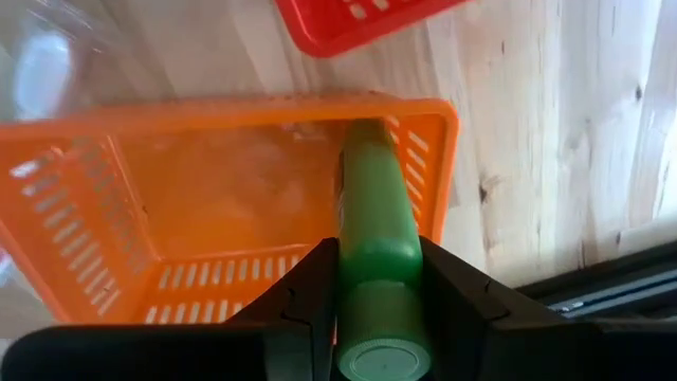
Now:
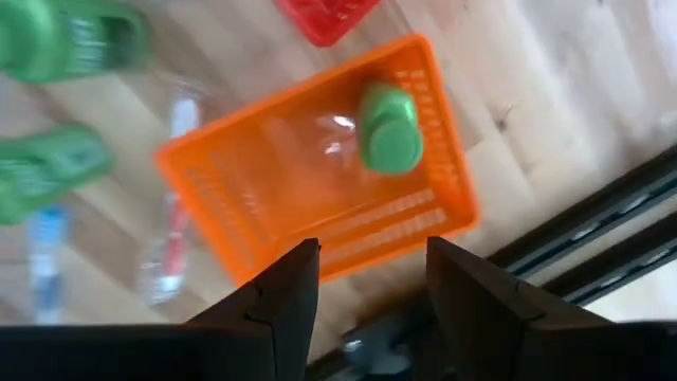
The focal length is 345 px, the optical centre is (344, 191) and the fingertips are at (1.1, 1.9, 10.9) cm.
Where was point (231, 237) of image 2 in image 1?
[73, 268]
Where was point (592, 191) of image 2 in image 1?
[542, 278]
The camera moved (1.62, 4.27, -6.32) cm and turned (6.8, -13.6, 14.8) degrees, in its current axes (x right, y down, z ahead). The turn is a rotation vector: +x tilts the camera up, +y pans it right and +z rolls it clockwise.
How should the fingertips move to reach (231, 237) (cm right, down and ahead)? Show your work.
Same point in image 1: (73, 268)
Lens distortion: small
With the camera's turn undone = (73, 268) rotated by (-6.8, 13.6, -14.8) degrees = (207, 350)
Disparity in y = 350 - 237 = 113 px
Pixels from centre = 350 - 191 = 159 px
Depth = (focal length * move down - pixels from centre * move ahead) / disparity = (345 * 4.27 - 159 * (-6.32)) / 113 = (1473.15 - (-1004.88)) / 113 = 2478.03 / 113 = 21.9 cm
Right of the camera = (x - centre x) * depth / focal length = (231 - 344) * 21.9 / 345 = -7.2 cm
Down from the camera = (y - centre y) * depth / focal length = (237 - 191) * 21.9 / 345 = 2.9 cm
Offset = (right, down, depth) - fingertips = (-7.2, 2.9, 21.9) - (1.1, 1.9, 10.9) = (-8.3, 1.0, 11.0) cm
Between the fingers? no
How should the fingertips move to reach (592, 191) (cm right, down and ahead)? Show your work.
Same point in image 1: (542, 278)
Lens distortion: small
With the camera's turn undone = (542, 278) rotated by (-6.8, 13.6, -14.8) degrees = (707, 266)
Disparity in x = 707 - 592 = 115 px
Pixels from centre = 707 - 344 = 363 px
Depth = (focal length * move right - pixels from centre * move ahead) / disparity = (345 * 1.62 - 363 * (-6.32)) / 115 = (558.9 - (-2294.16)) / 115 = 2853.06 / 115 = 24.8 cm
Right of the camera ~ 18.1 cm
Down from the camera ~ -0.1 cm
Offset = (right, down, depth) - fingertips = (18.1, -0.1, 24.8) - (1.1, 1.9, 10.9) = (17.0, -2.0, 13.9) cm
Between the fingers? no
